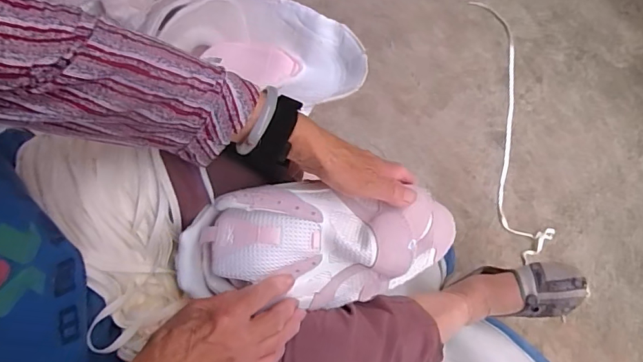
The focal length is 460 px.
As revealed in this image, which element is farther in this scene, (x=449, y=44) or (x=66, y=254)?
(x=449, y=44)

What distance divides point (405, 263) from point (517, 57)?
2.546ft

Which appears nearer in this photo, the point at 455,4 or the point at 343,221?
the point at 343,221

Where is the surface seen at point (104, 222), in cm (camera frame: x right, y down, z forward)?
(-21.6, 4.1, 45.4)

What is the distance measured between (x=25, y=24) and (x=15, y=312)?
0.197 m

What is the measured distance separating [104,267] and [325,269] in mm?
222

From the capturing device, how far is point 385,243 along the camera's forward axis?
1.446 feet

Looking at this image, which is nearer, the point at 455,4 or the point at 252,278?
the point at 252,278

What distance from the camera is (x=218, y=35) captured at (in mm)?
542

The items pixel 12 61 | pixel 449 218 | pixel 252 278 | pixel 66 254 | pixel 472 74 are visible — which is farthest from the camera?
pixel 472 74

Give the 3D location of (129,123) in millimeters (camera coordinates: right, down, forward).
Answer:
(-153, -45, 363)

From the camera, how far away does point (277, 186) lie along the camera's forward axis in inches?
18.48

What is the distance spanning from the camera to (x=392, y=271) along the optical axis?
0.449 metres

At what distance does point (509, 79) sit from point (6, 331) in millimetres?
987

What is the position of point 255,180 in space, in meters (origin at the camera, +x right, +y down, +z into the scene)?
(-0.069, 0.000, 0.479)

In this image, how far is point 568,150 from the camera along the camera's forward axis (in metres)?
0.948

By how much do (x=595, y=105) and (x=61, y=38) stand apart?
1031mm

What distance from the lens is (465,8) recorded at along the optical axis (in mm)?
1064

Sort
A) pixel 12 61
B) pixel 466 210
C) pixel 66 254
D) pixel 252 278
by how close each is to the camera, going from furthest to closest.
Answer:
pixel 466 210 → pixel 252 278 → pixel 66 254 → pixel 12 61

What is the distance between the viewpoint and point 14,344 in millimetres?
315

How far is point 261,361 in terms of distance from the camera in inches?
16.31

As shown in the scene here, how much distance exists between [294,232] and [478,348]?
0.514 meters

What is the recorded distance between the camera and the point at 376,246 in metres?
0.434
